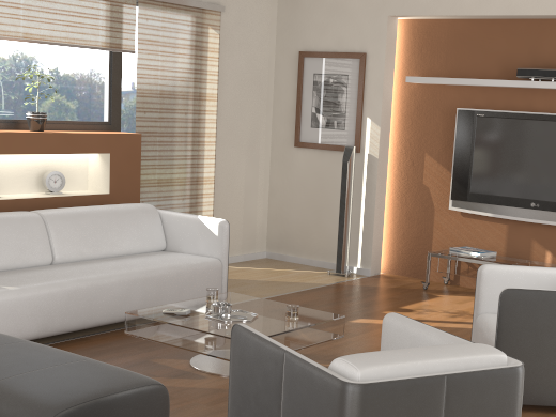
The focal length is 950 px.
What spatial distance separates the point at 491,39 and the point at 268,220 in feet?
9.05

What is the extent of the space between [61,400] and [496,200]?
5134 millimetres

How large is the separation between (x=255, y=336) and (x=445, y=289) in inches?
191

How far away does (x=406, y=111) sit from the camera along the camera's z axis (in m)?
8.58

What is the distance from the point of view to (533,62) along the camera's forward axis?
7.81 m

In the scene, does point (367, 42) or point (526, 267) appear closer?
point (526, 267)

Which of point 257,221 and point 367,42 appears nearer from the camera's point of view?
point 367,42

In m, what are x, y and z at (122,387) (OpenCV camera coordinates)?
(-0.63, 0.73, 3.87)

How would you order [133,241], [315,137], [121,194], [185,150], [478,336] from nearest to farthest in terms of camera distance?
[478,336], [133,241], [121,194], [185,150], [315,137]

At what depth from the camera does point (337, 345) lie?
6.03 meters

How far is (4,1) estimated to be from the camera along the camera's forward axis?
6.75 m

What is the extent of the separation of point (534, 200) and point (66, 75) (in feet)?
12.7

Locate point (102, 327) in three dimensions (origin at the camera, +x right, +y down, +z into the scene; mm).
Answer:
(-1147, 782, 6234)

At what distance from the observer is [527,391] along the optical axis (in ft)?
15.7

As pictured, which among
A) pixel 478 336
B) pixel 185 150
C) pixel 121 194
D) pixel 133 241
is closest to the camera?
pixel 478 336

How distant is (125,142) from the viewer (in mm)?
7635

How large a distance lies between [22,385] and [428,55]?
219 inches

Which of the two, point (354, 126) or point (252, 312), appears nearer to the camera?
point (252, 312)

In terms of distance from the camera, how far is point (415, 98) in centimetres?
852

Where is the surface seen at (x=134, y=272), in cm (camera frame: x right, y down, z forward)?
(-93, 42, 622)

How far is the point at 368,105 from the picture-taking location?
8537mm

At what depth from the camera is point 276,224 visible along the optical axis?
30.4ft

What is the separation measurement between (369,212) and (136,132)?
221cm
